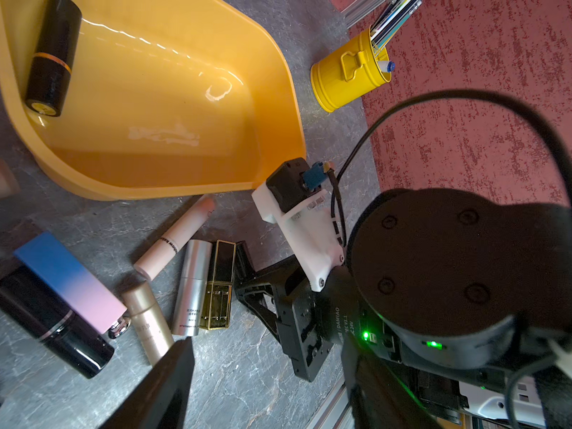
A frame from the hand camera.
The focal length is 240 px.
[request] Which is at a greater distance from the camera, the spot at (320, 67) or the spot at (380, 282)?
[a] the spot at (380, 282) [b] the spot at (320, 67)
[reply] b
[request] Tell me how far into the scene the spot at (228, 294) sits, measured from the camera.
[a] 0.075 metres [b] 0.227 metres [c] 0.130 metres [d] 0.394 metres
[reply] b
[request] Which is at a greater distance from the camera, the spot at (14, 179) or the spot at (439, 124)?
[a] the spot at (14, 179) [b] the spot at (439, 124)
[reply] b
[request] Next: the spot at (364, 285) or the spot at (305, 311), which is closer to the camera?
[a] the spot at (305, 311) [b] the spot at (364, 285)
[reply] b
